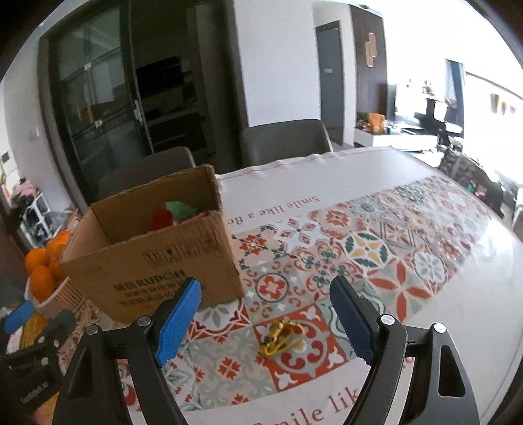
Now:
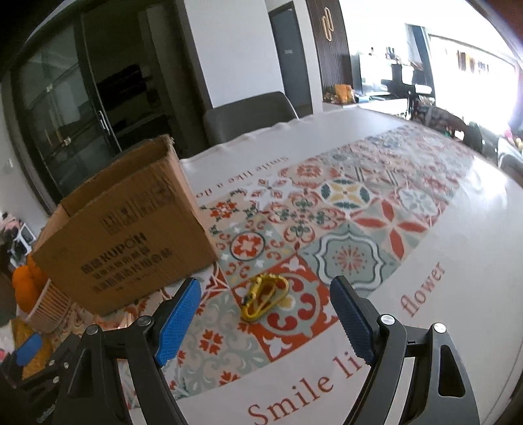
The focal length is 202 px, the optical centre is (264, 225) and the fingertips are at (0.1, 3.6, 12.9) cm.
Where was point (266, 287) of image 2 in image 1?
[284, 330]
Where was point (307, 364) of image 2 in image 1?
[306, 398]
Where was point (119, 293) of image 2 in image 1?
[145, 310]
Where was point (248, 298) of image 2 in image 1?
[270, 340]
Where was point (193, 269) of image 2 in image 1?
[220, 301]
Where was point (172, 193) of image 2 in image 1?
[218, 243]
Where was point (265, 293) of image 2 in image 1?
[283, 335]
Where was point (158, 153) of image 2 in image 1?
[200, 181]
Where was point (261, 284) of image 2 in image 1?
[282, 329]
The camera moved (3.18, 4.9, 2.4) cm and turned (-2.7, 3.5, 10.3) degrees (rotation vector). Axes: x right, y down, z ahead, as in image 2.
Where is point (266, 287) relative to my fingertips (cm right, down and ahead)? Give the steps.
In image 1: (284, 330)
Lens distortion: too large to triangulate
Depth: about 21.1 cm
Right of the camera: about 0.3 cm
Down from the camera: about 6.7 cm
Offset = (right, down, depth) - fingertips = (0.3, 6.7, 21.1) - (0.1, 3.6, 12.9) = (0.2, 3.1, 8.2) cm
Is that point where the fingertips would close? no
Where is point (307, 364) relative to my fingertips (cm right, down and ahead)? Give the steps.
In image 1: (306, 398)
Lens distortion: too large to triangulate
Depth: about 15.1 cm
Right of the camera: about 4.0 cm
Down from the camera: about 12.9 cm
Offset = (right, down, depth) - fingertips = (4.0, 12.9, 15.1) - (0.1, 3.6, 12.9) = (3.9, 9.3, 2.2) cm
Is that point where the fingertips would close? no
